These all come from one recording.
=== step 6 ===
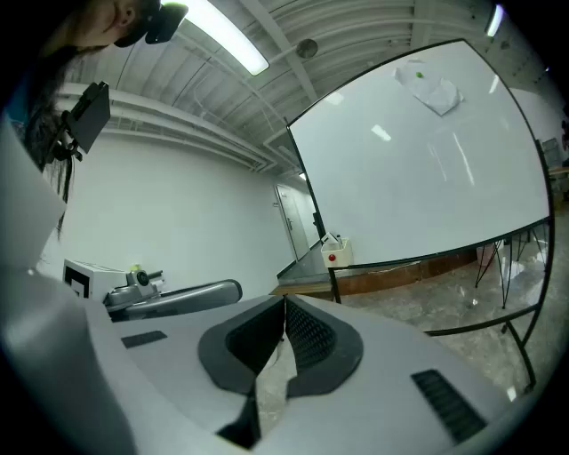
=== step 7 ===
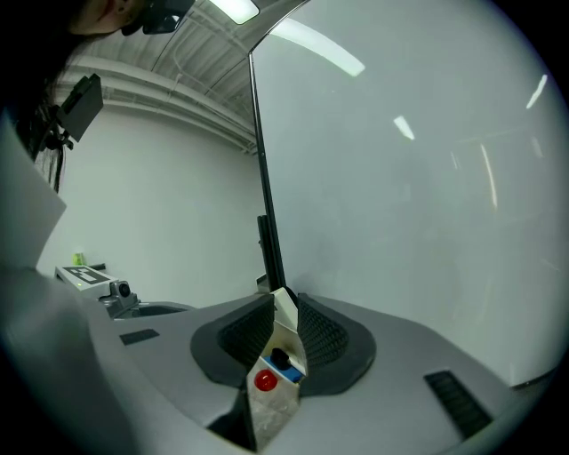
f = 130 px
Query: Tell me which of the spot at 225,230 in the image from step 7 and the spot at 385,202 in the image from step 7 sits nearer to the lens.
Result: The spot at 385,202 in the image from step 7, by the look of it.
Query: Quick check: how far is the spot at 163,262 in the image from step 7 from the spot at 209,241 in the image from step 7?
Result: That's roughly 58 centimetres.
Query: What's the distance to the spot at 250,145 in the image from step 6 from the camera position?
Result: Its depth is about 196 centimetres.
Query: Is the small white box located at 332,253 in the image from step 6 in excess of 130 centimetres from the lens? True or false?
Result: false
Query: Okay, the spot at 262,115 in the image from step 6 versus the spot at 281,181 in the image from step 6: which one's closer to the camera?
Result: Pretty sure it's the spot at 262,115 in the image from step 6.
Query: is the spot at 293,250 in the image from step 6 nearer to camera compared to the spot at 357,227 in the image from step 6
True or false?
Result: false
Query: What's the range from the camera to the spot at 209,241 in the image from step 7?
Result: Its depth is about 150 centimetres.
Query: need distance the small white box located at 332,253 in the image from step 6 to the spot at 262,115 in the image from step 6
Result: Approximately 225 centimetres.
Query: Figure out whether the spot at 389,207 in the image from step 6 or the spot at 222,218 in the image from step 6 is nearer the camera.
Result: The spot at 389,207 in the image from step 6 is in front.
